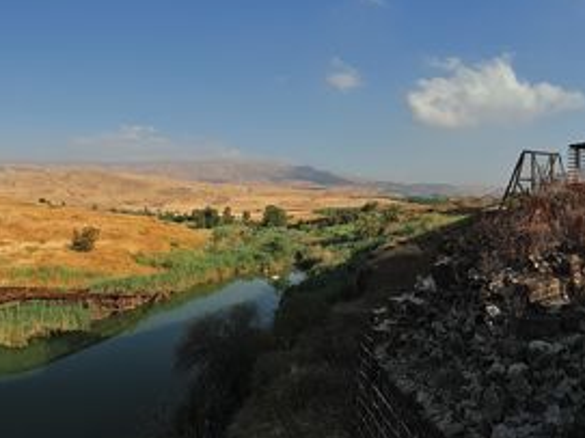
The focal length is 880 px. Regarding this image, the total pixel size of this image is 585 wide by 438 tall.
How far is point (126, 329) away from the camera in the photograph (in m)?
26.4

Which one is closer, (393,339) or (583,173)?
(393,339)

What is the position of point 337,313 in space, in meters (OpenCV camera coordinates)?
(0.82, 1.68, 15.50)

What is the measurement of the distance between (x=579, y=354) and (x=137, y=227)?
3809 cm

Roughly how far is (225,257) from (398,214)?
20.5 m

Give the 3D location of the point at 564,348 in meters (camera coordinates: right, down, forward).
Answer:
(2.44, 1.16, 7.79)

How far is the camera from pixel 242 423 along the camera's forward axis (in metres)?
12.0

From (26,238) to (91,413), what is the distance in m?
20.7

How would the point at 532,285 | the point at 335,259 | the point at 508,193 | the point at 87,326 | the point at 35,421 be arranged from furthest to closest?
the point at 335,259, the point at 87,326, the point at 35,421, the point at 508,193, the point at 532,285

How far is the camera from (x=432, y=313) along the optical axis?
933 centimetres

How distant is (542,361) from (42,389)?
13867 millimetres

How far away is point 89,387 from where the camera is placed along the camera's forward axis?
19.4m

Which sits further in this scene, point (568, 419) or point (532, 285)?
point (532, 285)

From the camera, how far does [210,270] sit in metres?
36.5

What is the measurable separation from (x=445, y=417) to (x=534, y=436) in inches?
37.1

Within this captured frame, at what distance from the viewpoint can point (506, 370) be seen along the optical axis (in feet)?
25.3

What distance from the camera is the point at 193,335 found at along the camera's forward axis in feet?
63.5

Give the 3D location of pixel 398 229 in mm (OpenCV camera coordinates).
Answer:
(4952, 508, 40661)

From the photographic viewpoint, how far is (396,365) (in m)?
8.94

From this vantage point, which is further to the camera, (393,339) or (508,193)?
(508,193)

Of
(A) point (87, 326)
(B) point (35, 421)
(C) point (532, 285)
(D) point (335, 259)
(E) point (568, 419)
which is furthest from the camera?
(D) point (335, 259)

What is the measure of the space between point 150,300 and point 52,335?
6402 millimetres

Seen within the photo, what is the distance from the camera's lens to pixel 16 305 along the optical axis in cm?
2550
